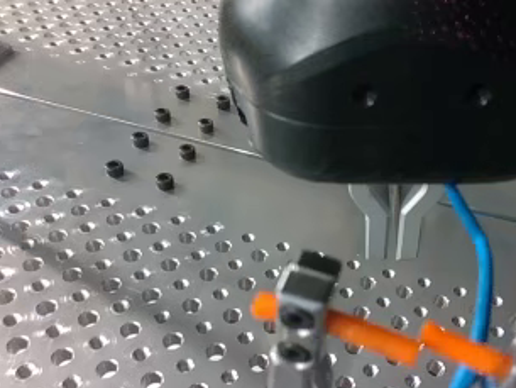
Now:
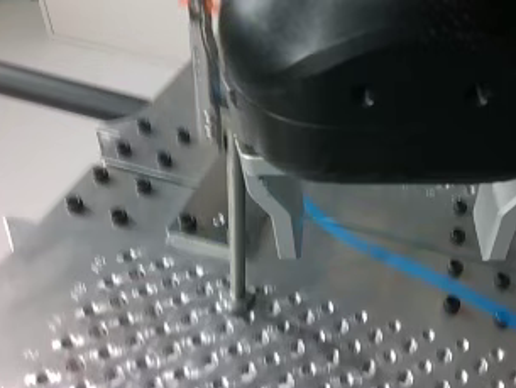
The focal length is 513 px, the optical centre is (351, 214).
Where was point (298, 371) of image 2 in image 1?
out of view
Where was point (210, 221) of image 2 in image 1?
out of view
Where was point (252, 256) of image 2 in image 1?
out of view
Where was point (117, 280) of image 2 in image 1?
out of view
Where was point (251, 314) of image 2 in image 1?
out of view
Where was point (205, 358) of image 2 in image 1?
out of view
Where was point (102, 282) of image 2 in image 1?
out of view
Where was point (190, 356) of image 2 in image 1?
out of view
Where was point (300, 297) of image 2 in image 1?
out of view
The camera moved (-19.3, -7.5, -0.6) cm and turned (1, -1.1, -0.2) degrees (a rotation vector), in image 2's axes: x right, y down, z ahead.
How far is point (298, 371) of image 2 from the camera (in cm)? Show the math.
Match in image 1: out of view, so can't triangulate
Depth by eye ≈ 26.8 cm
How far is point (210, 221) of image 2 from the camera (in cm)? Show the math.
Match in image 1: out of view, so can't triangulate
Depth by eye ≈ 32.8 cm
